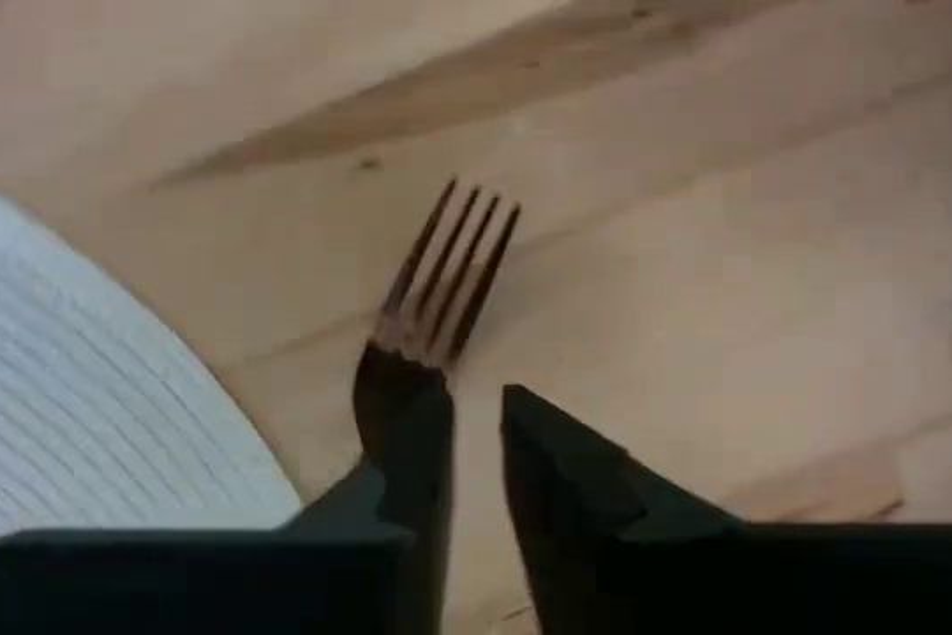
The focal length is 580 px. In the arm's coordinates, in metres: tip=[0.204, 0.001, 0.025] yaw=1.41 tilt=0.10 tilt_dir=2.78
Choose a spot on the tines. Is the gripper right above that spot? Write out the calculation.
Tines: pixel (450, 265)
Spot straight below the gripper: (480, 354)
Offset right in the image ≈ -0.007 m
Offset up in the image ≈ 0.022 m
Image right, in the arm's axes = (cos(yaw), sin(yaw)) = (cos(1.41), sin(1.41)) = (0.160, 0.987)
Image up, in the arm's axes = (-sin(yaw), cos(yaw)) = (-0.987, 0.160)
Move = offset right × image right + offset up × image up = -0.007 × (0.160, 0.987) + 0.022 × (-0.987, 0.160) = (-0.023, -0.003) m
Target = tip + move = (0.204, 0.001) + (-0.023, -0.003) = (0.181, -0.002) m
Distance to move = √((-0.023)² + (-0.003)²) = 0.023 m
Lined up (within 0.02 m)? 0.023 ≥ 0.02, so no
